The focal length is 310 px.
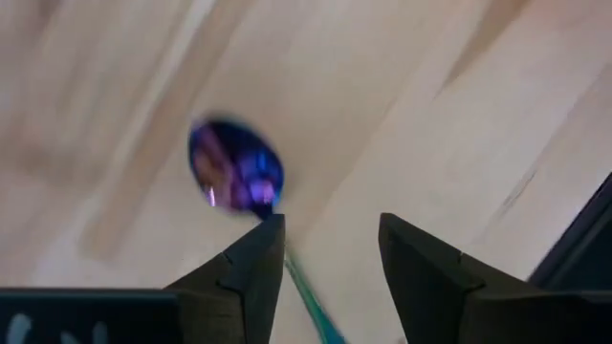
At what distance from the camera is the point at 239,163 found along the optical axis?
5.08 inches

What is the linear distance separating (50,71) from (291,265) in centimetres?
12.7

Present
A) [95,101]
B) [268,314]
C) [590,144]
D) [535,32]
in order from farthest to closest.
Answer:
1. [590,144]
2. [535,32]
3. [95,101]
4. [268,314]

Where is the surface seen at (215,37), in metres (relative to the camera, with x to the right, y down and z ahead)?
(-0.037, -0.055, 0.123)

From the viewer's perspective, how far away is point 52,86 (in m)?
0.12

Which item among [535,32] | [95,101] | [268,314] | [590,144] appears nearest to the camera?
[268,314]

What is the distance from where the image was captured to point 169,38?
0.394 ft

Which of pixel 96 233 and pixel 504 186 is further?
pixel 504 186

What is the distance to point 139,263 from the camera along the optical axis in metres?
0.14

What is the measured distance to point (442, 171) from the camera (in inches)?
6.13

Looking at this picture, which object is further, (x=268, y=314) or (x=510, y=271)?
(x=510, y=271)

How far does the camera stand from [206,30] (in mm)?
122

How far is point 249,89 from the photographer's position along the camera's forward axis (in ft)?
0.43

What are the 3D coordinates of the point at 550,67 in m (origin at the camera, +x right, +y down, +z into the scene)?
(0.121, -0.054, 0.153)

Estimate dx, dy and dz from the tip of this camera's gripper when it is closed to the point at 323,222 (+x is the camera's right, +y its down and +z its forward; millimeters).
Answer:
(-3, 4, 41)

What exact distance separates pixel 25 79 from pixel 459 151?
0.615ft

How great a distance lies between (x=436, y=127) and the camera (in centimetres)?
15.0

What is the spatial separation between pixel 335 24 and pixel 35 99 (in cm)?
12.1

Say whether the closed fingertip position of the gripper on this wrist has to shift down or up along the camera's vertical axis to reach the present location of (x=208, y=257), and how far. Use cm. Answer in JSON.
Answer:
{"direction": "down", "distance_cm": 2.0}

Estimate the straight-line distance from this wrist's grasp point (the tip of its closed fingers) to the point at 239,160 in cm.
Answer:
5.0

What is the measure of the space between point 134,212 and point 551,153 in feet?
0.69

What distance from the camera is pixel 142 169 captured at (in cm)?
13.0

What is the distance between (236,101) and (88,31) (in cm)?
5.9

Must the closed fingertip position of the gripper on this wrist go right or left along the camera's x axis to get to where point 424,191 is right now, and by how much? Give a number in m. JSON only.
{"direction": "right", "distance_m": 0.049}

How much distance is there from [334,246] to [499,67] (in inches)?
4.66

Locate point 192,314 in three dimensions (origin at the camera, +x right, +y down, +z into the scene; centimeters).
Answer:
(-1.4, 1.6, 3.6)

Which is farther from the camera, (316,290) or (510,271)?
(510,271)
